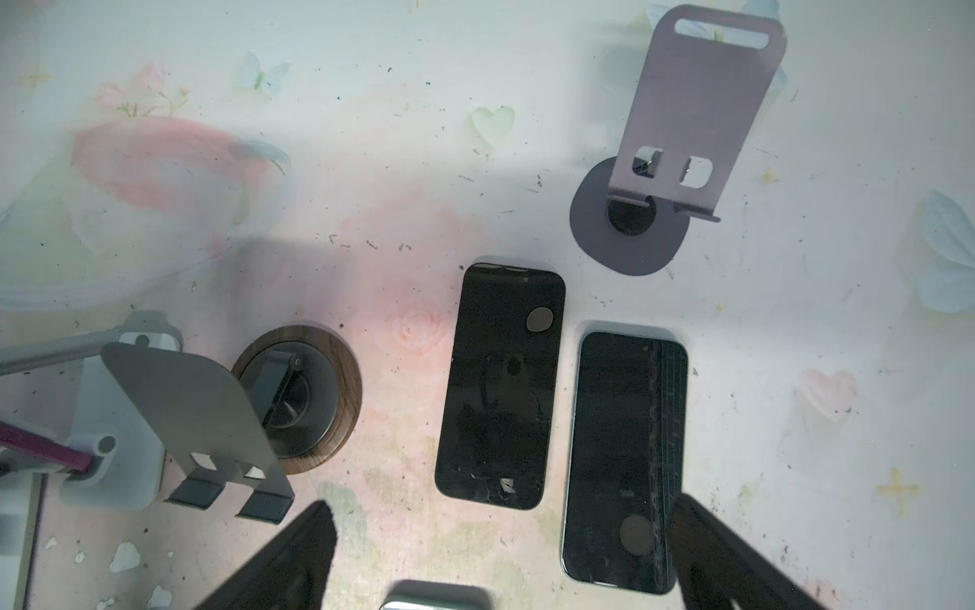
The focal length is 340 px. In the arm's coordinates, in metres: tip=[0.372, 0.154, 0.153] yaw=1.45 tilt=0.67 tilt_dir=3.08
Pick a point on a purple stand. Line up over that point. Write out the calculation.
Purple stand: pixel (697, 106)
Spot straight below the gripper: (502, 442)
Gap right in the picture: about 0.099 m
Gap up in the picture: about 0.162 m
Picture right, in the arm's axes = (cos(yaw), sin(yaw)) = (cos(1.45), sin(1.45)) = (0.121, 0.993)
Picture up, in the arm's axes = (-sin(yaw), cos(yaw)) = (-0.993, 0.121)
Move = gap right * picture right + gap up * picture up = 0.099 * (0.121, 0.993) + 0.162 * (-0.993, 0.121) = (-0.149, 0.118) m
New position = tip + move = (0.372, 0.154) + (-0.149, 0.118) = (0.223, 0.272) m
Length of the move = sqrt((-0.149)^2 + 0.118^2) = 0.190 m
Lined up to begin with (within 0.02 m)? 0.190 >= 0.02, so no
